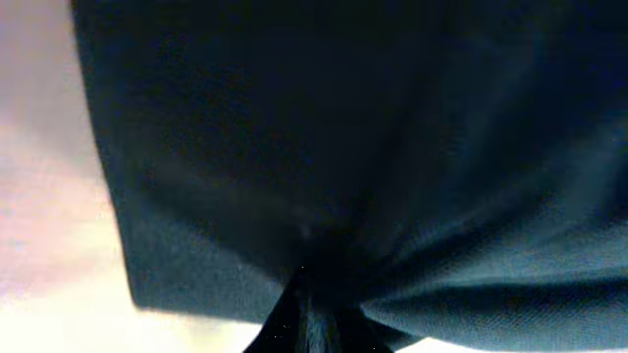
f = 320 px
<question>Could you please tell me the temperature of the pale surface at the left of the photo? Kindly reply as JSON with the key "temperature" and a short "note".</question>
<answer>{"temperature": null, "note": "A photo can't show how warm or cold the surface is, so I can't tell."}</answer>
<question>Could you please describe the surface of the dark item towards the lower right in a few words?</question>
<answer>Soft folds and creases</answer>
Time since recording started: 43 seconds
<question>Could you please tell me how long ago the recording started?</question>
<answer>The recording started 43 seconds ago.</answer>
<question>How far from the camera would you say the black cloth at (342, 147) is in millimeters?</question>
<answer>73 mm</answer>
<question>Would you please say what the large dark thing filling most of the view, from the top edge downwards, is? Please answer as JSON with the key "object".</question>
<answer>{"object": "a piece of cloth"}</answer>
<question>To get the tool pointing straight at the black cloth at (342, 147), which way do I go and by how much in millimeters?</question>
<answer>right by 7 mm and up by 46 mm</answer>
